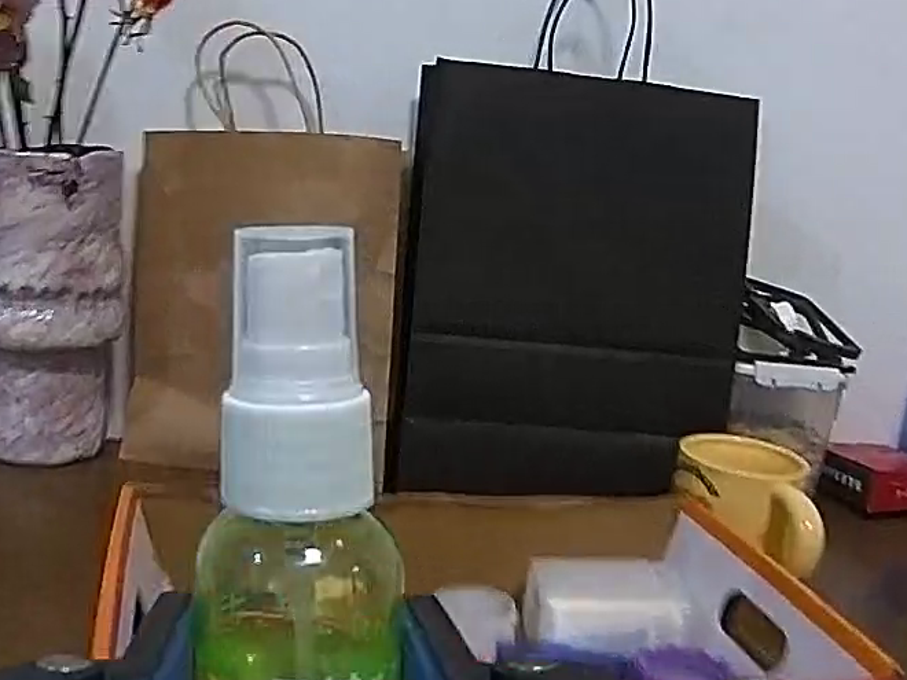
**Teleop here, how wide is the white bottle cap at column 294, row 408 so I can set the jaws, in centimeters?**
Roughly 1.7 centimeters.

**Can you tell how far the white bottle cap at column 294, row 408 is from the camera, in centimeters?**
Roughly 13.4 centimeters.

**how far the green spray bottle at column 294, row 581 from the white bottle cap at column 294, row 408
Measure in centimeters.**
Roughly 2.3 centimeters.

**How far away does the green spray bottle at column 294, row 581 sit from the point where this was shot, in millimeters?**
Roughly 133 millimeters.

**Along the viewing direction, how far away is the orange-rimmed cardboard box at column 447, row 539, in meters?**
Roughly 0.560 meters.

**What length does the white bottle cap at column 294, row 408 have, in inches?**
Roughly 1.5 inches.

